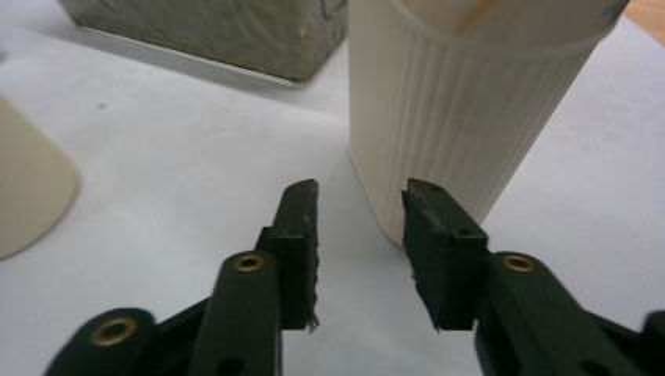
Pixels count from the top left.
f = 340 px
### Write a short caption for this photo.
Gripper near a ribbed off-white container

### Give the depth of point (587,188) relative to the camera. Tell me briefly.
Somewhere near 0.188 m.

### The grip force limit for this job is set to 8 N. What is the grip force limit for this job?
8 N

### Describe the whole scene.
A dark two-fingered gripper reaches over a white surface towards a ribbed, off-white container. A grey-green object with a rough-looking surface sits at the back, and part of a smooth cream object shows at the left edge.

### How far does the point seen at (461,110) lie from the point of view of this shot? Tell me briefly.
Estimated at 0.101 m.

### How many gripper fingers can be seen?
Two

